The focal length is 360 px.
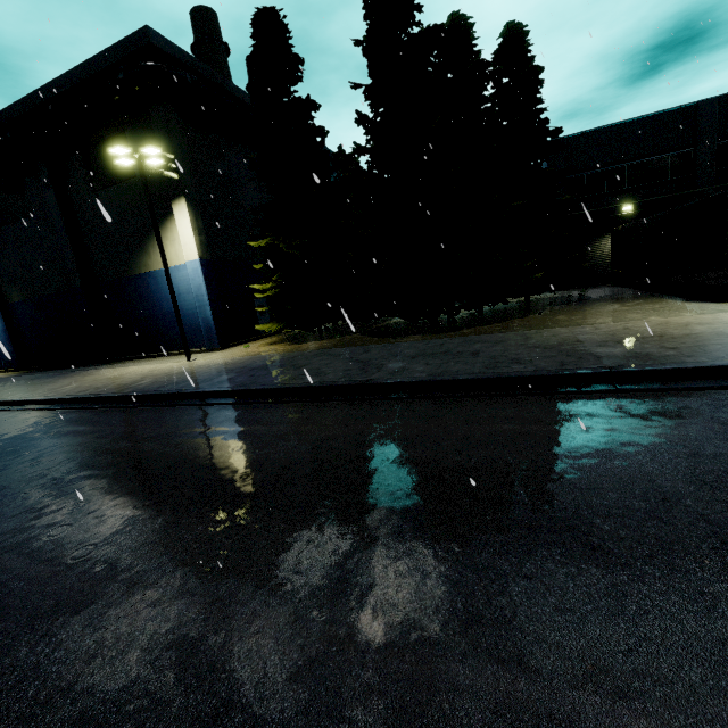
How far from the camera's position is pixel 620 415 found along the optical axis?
5.31m

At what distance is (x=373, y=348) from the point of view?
1283cm

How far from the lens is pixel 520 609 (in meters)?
2.57

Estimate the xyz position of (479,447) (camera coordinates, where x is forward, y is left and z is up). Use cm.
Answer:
(501, -159, -115)

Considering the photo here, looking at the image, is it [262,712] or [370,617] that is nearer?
[262,712]

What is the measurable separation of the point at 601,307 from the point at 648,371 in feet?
34.9

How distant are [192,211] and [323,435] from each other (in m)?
18.8

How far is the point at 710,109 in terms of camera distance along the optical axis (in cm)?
2166

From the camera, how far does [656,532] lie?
10.0 ft

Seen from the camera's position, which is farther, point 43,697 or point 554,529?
point 554,529

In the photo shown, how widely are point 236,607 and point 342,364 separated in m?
8.14

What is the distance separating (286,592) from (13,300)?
3642cm

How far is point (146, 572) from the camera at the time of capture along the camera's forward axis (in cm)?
353

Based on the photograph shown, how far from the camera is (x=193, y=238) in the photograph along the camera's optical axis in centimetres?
1992

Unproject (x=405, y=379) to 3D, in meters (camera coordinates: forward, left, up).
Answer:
(8.01, -0.91, -0.34)

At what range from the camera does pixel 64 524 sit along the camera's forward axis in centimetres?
466

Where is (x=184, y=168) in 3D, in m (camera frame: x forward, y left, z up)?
(19.64, 9.67, 10.53)

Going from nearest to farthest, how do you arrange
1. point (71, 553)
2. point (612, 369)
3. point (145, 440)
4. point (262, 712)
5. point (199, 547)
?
point (262, 712) → point (199, 547) → point (71, 553) → point (612, 369) → point (145, 440)

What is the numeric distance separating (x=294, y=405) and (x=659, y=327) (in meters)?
9.47

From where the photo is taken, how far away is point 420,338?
14484mm

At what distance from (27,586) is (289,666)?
307cm

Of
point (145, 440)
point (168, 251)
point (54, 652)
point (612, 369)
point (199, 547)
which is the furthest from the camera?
point (168, 251)
